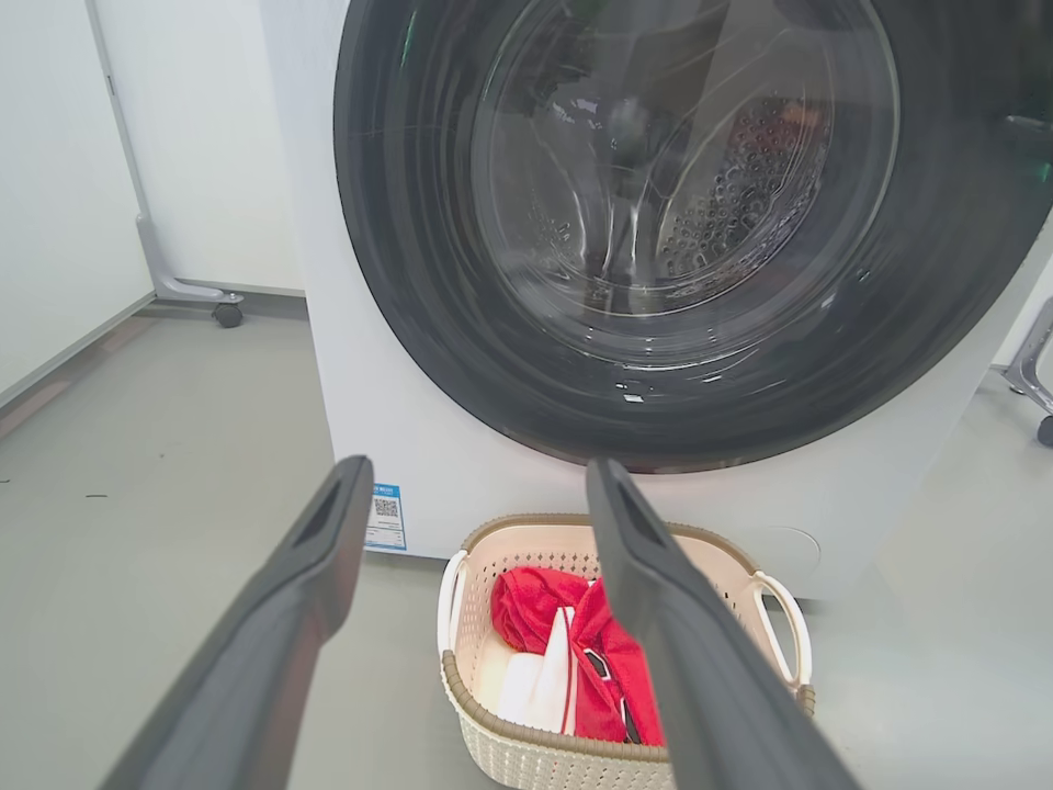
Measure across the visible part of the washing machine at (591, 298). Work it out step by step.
Actual span ≈ 56.4 cm
Endpoints: (307, 298), (1022, 298)
Span in pixels = 1022 − 307 = 715 px
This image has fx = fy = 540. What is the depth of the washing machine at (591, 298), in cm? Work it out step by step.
Distance from the camera = focal length × actual span / span in pixels = 540 × 56.4 / 715 = 42.6 cm
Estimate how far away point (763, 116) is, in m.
0.37
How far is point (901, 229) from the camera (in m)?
0.35
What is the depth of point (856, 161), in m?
0.37
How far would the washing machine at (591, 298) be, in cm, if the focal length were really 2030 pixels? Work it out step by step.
Distance from the camera = focal length × actual span / span in pixels = 2030 × 56.4 / 715 = 160.1 cm
